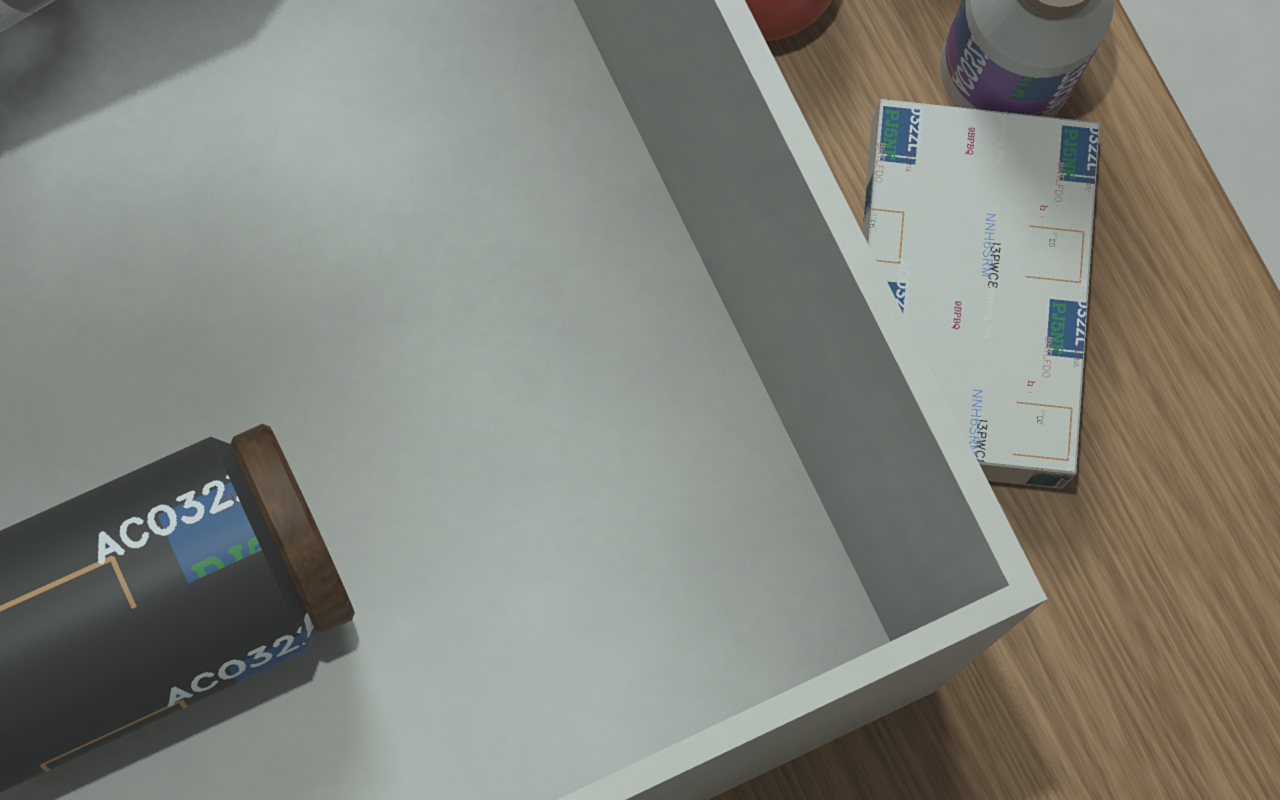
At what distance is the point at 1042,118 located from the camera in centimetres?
108.4

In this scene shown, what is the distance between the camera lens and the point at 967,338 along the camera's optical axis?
1.065 meters

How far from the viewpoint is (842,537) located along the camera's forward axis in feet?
3.501

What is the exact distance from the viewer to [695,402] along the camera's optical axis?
1.082 metres

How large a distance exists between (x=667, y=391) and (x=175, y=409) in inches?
7.05

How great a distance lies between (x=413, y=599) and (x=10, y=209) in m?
0.208

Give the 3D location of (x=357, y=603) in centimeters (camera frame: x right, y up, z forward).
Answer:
(-10.1, -7.3, 106.1)

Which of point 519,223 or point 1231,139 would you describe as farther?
point 1231,139

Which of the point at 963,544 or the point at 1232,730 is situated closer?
the point at 963,544

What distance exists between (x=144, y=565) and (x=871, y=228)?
29.0cm

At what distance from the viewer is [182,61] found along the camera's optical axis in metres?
1.102

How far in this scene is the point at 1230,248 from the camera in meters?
1.108

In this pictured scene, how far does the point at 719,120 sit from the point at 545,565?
0.643 ft

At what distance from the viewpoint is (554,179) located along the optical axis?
43.24 inches

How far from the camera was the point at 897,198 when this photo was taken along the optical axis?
1075mm

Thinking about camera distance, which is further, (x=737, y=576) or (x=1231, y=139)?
(x=1231, y=139)

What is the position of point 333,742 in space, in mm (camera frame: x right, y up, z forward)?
(-109, -122, 1050)
